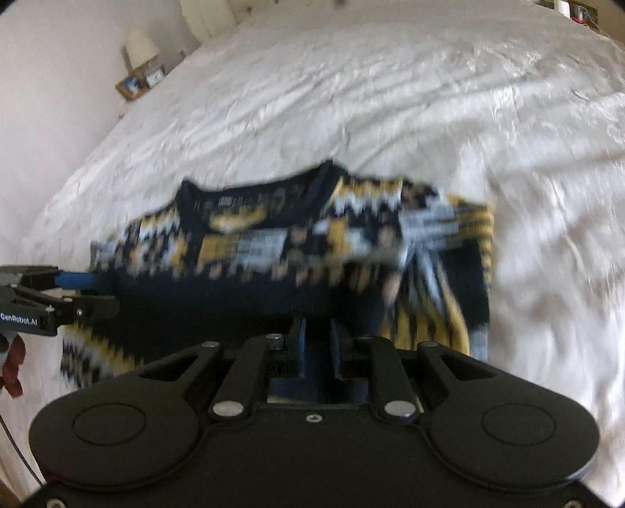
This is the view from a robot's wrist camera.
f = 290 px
Question: The lamp at x=141, y=47 vs the collar at x=250, y=203, which is nearer the lens? Reply in plain English.
Answer: Closer: the collar

Question: Out of the spot at pixel x=491, y=249 and the spot at pixel x=177, y=221, which one is the farther away? Reply in plain English.
Answer: The spot at pixel x=177, y=221 is deeper.

Question: Does the spot at pixel x=254, y=188 lie farther from the camera than the spot at pixel x=418, y=302?
Answer: yes

Question: depth from camera for the spot at pixel x=277, y=201
(in cm) Reply in plain English.
Answer: Roughly 26.4cm.

Question: How far off is the spot at pixel x=395, y=85 from whoever took this picture (cm)? Reply in plain English.
Answer: 33.8cm from the camera.

Question: How far does the spot at pixel x=338, y=448 lie from the point of view of this shot (cm)? Reply in plain English.
Answer: It's roughly 4.6cm from the lens.

